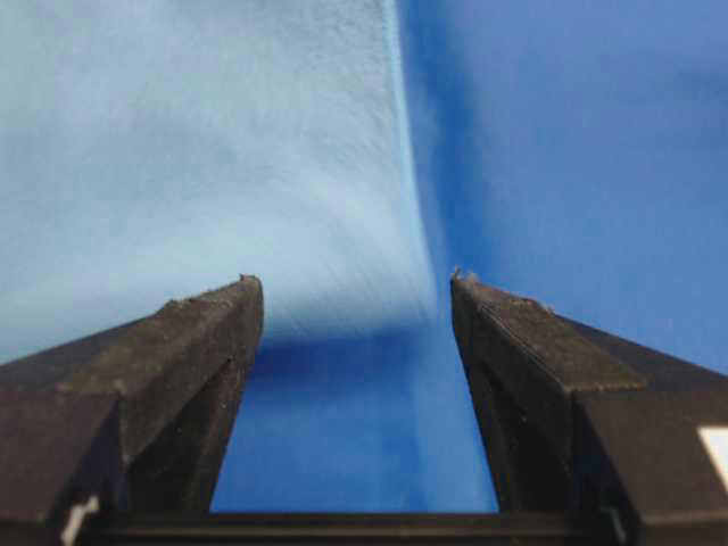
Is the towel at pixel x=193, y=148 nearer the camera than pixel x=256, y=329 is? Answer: No.
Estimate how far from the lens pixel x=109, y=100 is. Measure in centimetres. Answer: Its depth is about 23.3 centimetres.
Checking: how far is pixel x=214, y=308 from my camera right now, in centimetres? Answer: Close to 13.3 centimetres.
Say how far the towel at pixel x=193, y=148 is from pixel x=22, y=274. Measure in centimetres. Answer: Looks like 6.5 centimetres.
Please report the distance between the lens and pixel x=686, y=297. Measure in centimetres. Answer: Maybe 22.3 centimetres.
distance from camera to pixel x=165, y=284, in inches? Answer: I'd estimate 8.6 inches.
